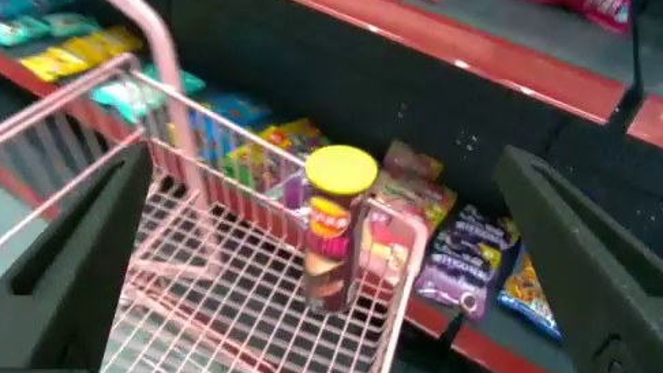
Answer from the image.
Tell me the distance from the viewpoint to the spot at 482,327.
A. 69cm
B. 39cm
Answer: A.
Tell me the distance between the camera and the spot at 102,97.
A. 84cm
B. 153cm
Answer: A.
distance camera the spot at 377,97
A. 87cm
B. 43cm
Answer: A.
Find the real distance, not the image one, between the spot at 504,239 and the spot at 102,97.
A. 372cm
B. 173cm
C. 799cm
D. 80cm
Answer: D.
